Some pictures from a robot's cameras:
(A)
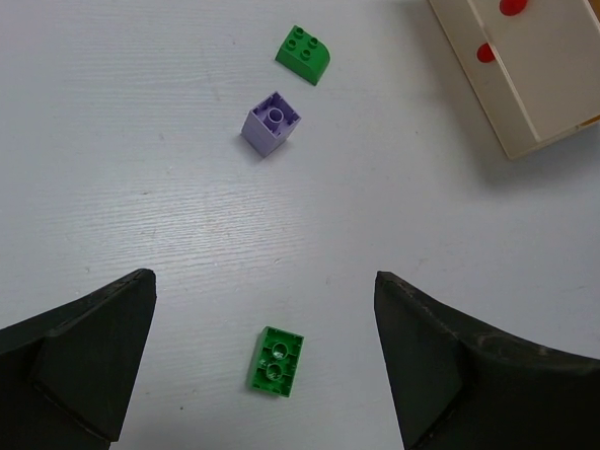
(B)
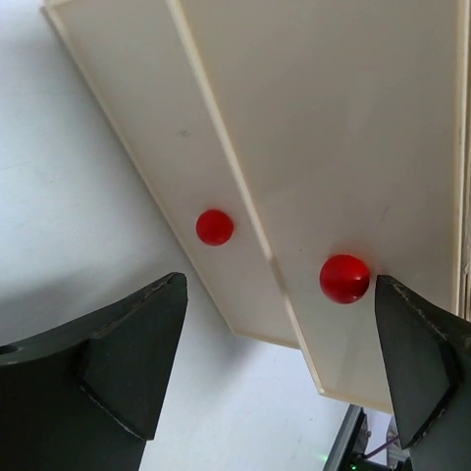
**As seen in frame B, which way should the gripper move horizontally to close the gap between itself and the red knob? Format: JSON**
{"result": "right"}

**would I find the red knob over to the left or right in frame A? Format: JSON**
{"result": "right"}

